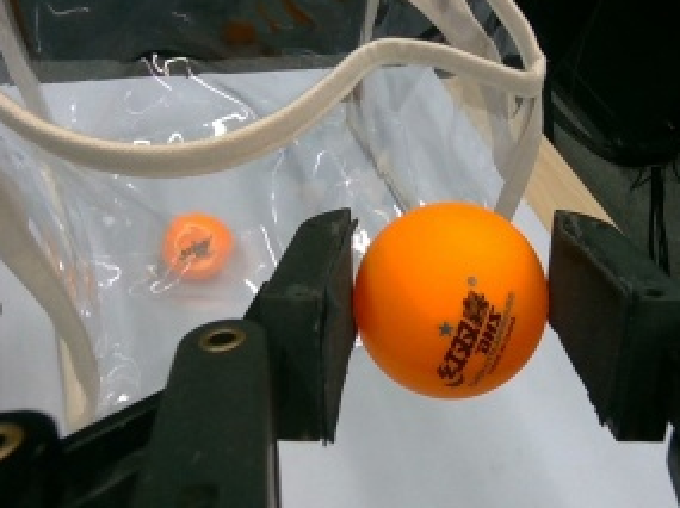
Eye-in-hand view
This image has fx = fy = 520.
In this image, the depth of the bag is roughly 46.0 cm.
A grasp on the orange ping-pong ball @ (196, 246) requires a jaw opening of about 3.9 cm.
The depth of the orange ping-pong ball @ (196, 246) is 30.9 cm.
